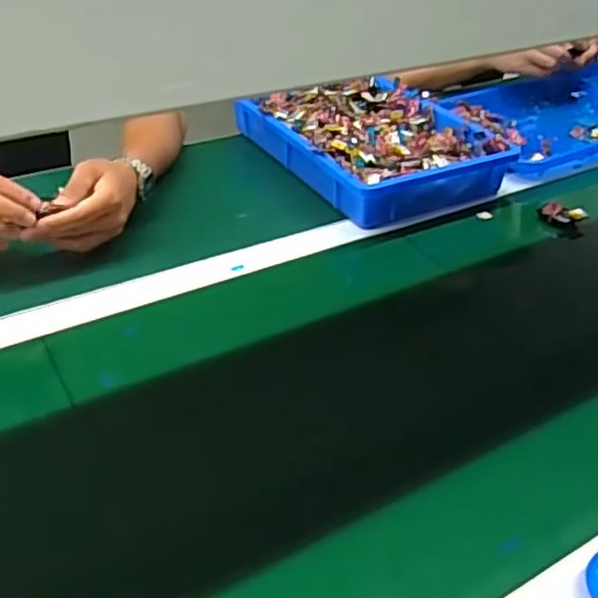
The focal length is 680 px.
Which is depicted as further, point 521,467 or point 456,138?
point 456,138

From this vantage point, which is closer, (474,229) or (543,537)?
(543,537)

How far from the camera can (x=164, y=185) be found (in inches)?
33.82

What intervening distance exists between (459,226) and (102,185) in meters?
0.422

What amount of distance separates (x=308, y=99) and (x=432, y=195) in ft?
0.851

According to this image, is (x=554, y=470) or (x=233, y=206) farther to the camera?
(x=233, y=206)

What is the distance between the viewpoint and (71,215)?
2.208 feet

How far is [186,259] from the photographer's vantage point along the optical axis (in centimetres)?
74.5

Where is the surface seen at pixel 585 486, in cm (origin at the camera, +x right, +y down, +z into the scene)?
(22.3, 14.6, 53.3)

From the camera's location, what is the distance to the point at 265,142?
3.132ft

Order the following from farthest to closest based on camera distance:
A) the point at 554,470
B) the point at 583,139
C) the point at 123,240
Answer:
the point at 583,139 > the point at 123,240 > the point at 554,470

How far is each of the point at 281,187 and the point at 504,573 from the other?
562 millimetres

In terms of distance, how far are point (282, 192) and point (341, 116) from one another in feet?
0.555

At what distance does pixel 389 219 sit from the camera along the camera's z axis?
2.586 feet

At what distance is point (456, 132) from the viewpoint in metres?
0.907

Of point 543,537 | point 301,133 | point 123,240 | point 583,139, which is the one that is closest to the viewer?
point 543,537

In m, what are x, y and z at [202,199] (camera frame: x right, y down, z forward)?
(-0.119, -0.123, 0.841)

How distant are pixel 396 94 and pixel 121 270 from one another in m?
0.510

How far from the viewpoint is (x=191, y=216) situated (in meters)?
0.808

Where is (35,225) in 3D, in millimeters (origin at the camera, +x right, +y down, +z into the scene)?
(-254, -71, 658)

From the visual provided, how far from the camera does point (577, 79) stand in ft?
3.944

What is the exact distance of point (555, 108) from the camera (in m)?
1.124

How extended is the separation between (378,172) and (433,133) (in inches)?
6.08
